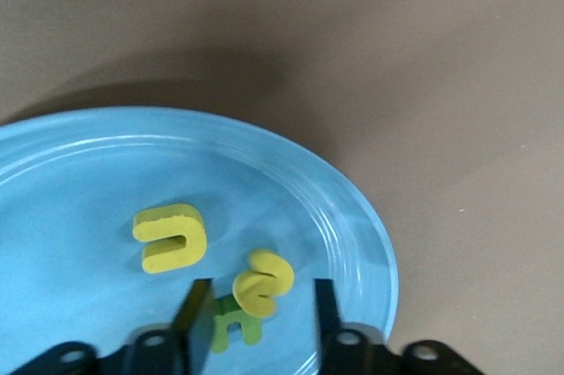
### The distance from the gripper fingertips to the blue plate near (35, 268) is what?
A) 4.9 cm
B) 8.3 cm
B

